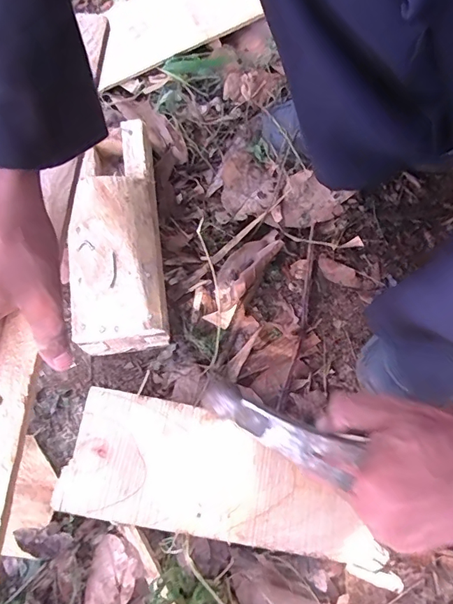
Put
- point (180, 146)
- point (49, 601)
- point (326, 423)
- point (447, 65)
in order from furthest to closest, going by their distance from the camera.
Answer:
point (180, 146)
point (49, 601)
point (447, 65)
point (326, 423)

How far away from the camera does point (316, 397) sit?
0.51 metres

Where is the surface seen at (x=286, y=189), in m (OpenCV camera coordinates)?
(0.076, -0.140, 0.575)

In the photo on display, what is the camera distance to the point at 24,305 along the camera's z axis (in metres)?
0.26

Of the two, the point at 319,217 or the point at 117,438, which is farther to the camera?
the point at 319,217

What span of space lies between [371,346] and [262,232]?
188 mm

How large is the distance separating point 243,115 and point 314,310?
0.885 ft

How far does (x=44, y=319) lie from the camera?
27.1 centimetres

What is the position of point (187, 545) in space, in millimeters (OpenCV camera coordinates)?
(-37, 231, 435)

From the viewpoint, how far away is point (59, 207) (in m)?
0.31

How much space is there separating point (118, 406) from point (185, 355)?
8.8cm

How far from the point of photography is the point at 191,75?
0.61 metres

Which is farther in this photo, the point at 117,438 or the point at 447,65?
the point at 117,438

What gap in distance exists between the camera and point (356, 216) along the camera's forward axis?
56.9 centimetres

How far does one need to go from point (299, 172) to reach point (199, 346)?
0.805 feet

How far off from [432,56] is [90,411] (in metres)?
0.43

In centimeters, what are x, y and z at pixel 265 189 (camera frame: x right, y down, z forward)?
(5.0, -14.1, 57.7)

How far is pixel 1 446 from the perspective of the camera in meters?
0.28

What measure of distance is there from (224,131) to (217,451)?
39.3 centimetres

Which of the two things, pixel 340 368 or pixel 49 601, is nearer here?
pixel 49 601

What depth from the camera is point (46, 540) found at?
1.433 feet

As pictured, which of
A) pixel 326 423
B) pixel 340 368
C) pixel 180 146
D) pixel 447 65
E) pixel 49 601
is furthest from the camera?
pixel 180 146

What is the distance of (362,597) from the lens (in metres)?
0.45
